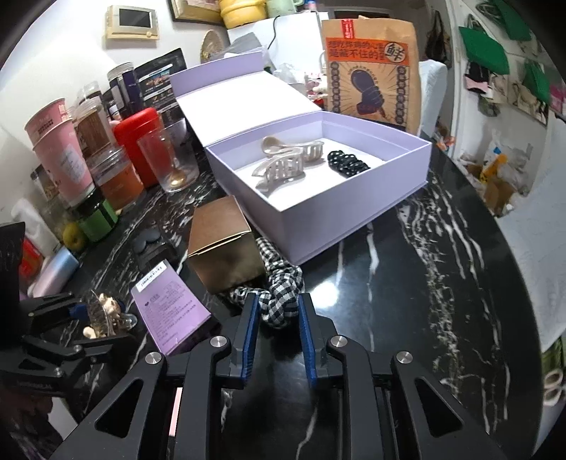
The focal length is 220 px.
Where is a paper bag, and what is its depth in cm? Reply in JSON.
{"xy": [378, 87], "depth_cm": 24.1}
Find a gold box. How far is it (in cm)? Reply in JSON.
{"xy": [225, 257], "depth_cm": 13.1}
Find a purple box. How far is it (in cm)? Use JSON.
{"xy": [177, 321], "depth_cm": 13.8}
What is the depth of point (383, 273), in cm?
15.4
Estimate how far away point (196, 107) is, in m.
0.319
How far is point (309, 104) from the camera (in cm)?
33.3
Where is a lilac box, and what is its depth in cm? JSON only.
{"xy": [232, 103], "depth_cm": 32.5}
